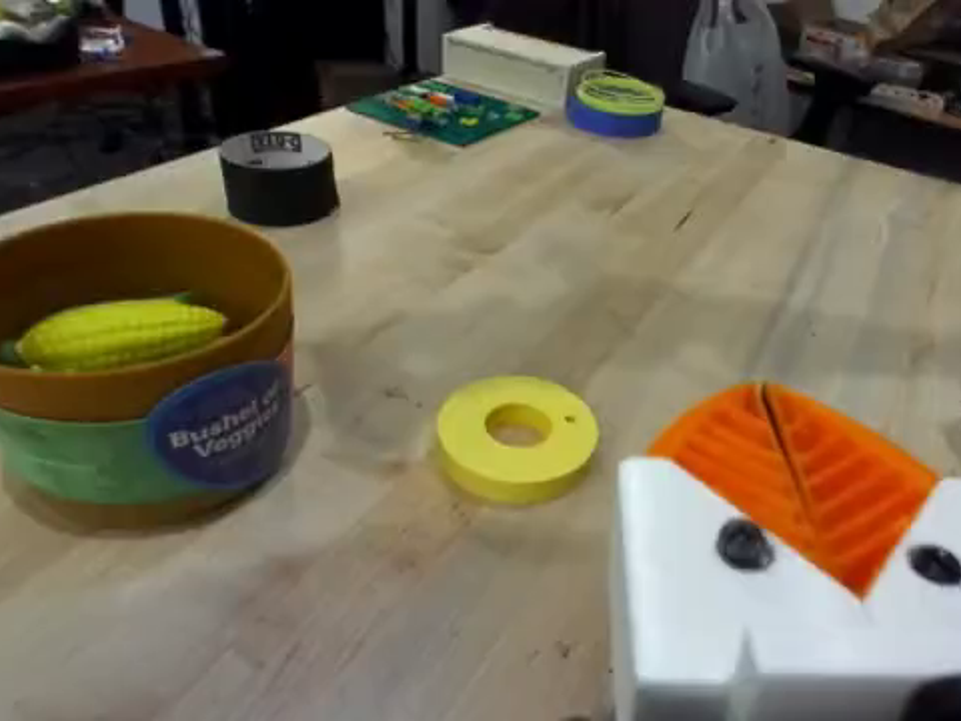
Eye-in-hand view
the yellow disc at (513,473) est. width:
3 in
